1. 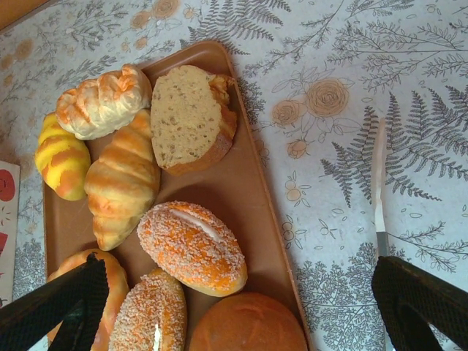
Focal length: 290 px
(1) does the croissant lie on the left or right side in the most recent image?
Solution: left
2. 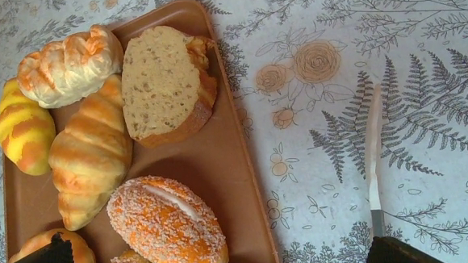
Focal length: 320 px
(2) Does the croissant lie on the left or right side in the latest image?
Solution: left
